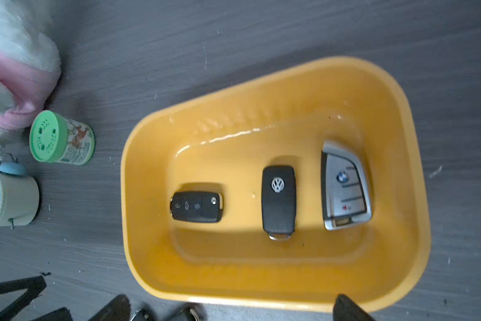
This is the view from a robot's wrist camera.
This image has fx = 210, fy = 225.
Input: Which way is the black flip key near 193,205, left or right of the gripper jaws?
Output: left
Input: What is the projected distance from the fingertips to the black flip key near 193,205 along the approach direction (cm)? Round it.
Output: 14
